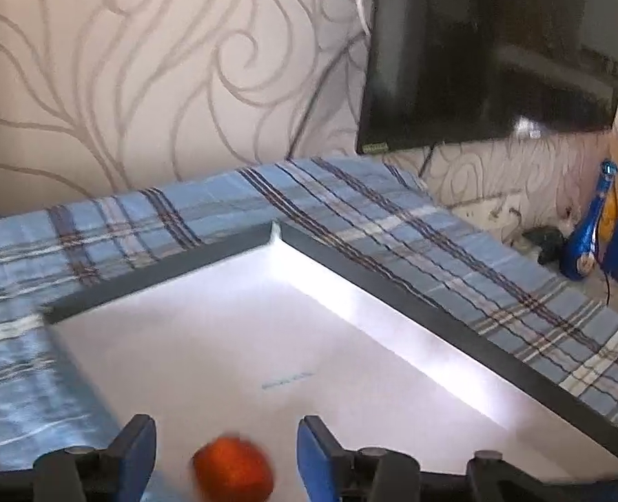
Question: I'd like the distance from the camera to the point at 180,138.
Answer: around 22.9 inches

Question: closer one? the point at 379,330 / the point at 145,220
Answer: the point at 379,330

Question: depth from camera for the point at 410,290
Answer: around 14.5 inches

